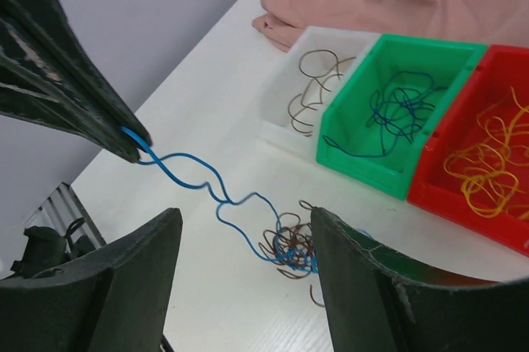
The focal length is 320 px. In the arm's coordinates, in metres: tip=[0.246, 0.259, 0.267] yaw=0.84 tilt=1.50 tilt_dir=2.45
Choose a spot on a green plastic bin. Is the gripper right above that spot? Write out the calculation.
Green plastic bin: pixel (440, 58)
Spot straight below the gripper: (351, 313)
Error right in the picture ≈ 0.163 m
Error up in the picture ≈ 0.254 m
Picture right, in the arm's axes = (cos(yaw), sin(yaw)) = (cos(0.84), sin(0.84)) = (0.667, 0.745)
Picture up, in the arm's axes = (-sin(yaw), cos(yaw)) = (-0.745, 0.667)
Move = error right * picture right + error up * picture up = 0.163 * (0.667, 0.745) + 0.254 * (-0.745, 0.667) = (-0.081, 0.291) m
Goal = tip + move = (0.246, 0.259) + (-0.081, 0.291) = (0.165, 0.550) m
Distance to move = sqrt((-0.081)^2 + 0.291^2) = 0.302 m
Lined up (within 0.02 m)? 0.302 >= 0.02, so no
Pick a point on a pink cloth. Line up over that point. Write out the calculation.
Pink cloth: pixel (513, 22)
Spot straight below the gripper: (351, 313)
Error right in the picture ≈ 0.256 m
Error up in the picture ≈ 0.296 m
Picture right, in the arm's axes = (cos(yaw), sin(yaw)) = (cos(0.84), sin(0.84)) = (0.667, 0.745)
Picture up, in the arm's axes = (-sin(yaw), cos(yaw)) = (-0.745, 0.667)
Move = error right * picture right + error up * picture up = 0.256 * (0.667, 0.745) + 0.296 * (-0.745, 0.667) = (-0.050, 0.388) m
Goal = tip + move = (0.246, 0.259) + (-0.050, 0.388) = (0.196, 0.647) m
Distance to move = sqrt((-0.050)^2 + 0.388^2) = 0.391 m
Lined up before the move (within 0.02 m)? 0.391 >= 0.02, so no
